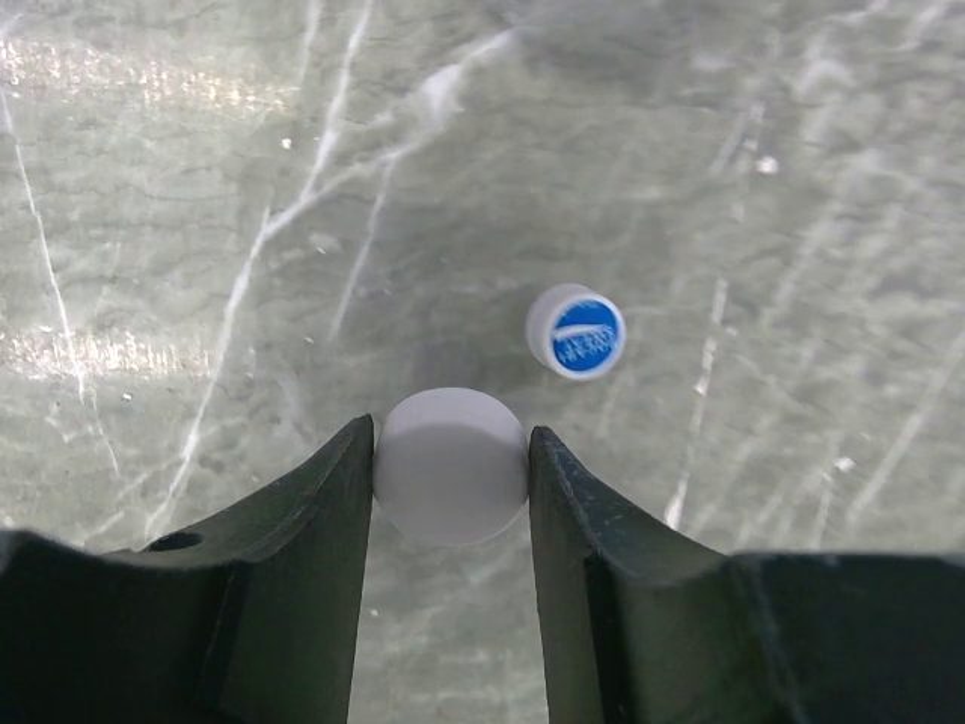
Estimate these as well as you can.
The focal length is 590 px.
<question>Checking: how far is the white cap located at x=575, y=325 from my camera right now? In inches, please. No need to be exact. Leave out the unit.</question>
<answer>8</answer>
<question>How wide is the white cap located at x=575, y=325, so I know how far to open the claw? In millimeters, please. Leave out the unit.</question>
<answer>34</answer>
